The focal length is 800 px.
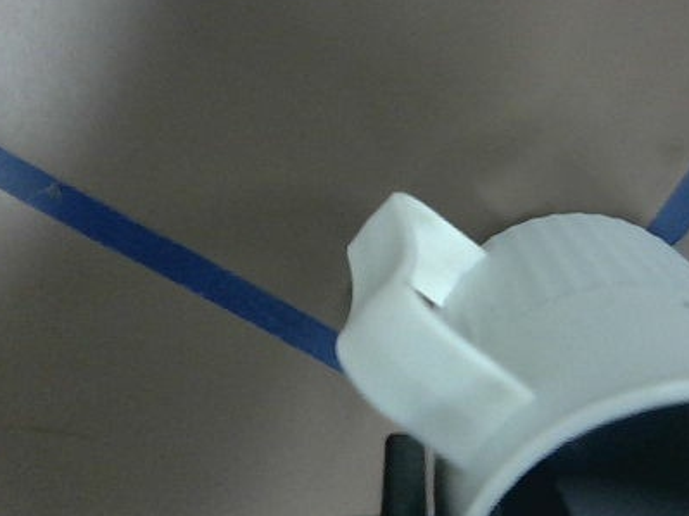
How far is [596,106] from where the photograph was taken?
196mm

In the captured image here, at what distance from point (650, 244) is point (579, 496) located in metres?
0.071

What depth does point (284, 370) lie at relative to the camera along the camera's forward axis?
224mm

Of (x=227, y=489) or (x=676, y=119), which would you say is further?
(x=227, y=489)

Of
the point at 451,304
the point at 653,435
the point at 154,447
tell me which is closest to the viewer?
the point at 451,304

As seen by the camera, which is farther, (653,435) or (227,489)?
(227,489)

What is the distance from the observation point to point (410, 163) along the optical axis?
0.665 feet

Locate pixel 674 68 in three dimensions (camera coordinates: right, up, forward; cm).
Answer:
(8.2, 4.7, 19.2)

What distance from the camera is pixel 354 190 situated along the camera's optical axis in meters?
0.206

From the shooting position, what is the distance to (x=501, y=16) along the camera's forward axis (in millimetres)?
189

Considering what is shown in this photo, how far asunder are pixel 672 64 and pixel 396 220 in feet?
0.262

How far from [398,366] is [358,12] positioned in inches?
3.79

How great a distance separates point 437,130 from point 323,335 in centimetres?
6.4

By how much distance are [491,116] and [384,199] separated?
3.5 centimetres

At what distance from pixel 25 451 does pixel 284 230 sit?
3.88 inches

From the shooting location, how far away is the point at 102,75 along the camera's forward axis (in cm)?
19.8

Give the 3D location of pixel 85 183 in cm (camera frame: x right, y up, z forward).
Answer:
(-6.6, 1.9, 20.8)

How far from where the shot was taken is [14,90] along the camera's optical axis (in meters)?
0.200

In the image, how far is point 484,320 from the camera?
159mm

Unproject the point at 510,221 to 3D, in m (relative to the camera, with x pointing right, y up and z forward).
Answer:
(0.043, 0.009, 0.207)

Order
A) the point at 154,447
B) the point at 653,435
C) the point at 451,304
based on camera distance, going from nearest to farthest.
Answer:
the point at 451,304
the point at 653,435
the point at 154,447

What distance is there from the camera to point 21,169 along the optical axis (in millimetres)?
207

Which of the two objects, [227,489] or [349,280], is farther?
[227,489]
